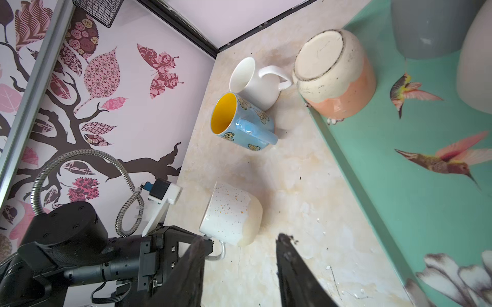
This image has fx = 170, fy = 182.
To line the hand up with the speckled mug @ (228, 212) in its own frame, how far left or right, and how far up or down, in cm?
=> left by 1.4 centimeters / down by 12.9 centimeters
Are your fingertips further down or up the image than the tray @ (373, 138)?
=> down
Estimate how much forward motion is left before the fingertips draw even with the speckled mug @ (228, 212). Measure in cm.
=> about 14.2 centimeters
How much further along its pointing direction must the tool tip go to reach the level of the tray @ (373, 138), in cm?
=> about 15.0 centimeters
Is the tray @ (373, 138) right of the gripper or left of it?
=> right
